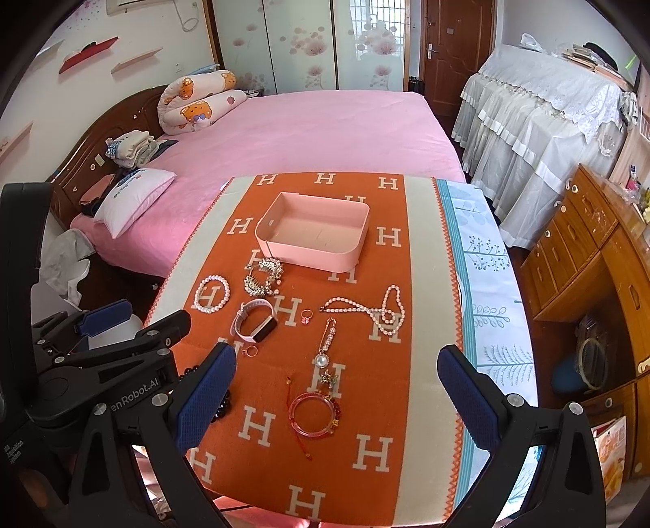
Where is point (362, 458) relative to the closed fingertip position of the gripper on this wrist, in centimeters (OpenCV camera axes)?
(3.4, 20.6, 14.5)

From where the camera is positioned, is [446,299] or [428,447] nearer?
[428,447]

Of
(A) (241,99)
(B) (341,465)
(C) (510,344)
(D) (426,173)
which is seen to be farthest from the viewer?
(A) (241,99)

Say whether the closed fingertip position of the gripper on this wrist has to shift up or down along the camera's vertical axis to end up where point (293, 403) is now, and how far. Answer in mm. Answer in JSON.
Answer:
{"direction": "down", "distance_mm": 140}

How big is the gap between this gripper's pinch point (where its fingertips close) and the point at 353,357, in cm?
24.9

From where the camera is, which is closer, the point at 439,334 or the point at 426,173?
the point at 439,334

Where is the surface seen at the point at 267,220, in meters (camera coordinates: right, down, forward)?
(-0.134, -0.114, 0.467)

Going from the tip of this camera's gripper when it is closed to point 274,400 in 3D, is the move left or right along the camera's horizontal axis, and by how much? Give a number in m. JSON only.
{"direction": "left", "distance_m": 0.092}

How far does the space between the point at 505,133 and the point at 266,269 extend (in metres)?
1.839

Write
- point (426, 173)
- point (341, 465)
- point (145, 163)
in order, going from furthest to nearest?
point (145, 163), point (426, 173), point (341, 465)

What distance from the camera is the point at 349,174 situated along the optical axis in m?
0.589

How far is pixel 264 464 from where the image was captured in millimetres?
272

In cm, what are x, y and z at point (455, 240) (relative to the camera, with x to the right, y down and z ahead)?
(24.4, -7.9, 47.0)

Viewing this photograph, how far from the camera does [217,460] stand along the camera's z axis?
0.271m

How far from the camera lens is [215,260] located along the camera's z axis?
0.470m

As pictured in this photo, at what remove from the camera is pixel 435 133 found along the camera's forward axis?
1002 mm

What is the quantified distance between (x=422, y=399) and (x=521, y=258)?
157.0cm

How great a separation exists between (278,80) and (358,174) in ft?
10.091

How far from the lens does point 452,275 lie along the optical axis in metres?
0.431

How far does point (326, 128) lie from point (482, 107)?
1.549 metres

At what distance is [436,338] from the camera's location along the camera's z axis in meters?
0.369

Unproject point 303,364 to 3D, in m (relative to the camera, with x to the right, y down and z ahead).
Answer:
(-0.050, 0.128, 0.360)

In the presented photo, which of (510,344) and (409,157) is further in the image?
(409,157)

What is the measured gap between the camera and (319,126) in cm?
106.7

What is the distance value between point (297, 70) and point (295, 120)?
2.138 meters

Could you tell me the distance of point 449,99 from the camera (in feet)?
9.226

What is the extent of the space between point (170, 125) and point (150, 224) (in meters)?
1.536
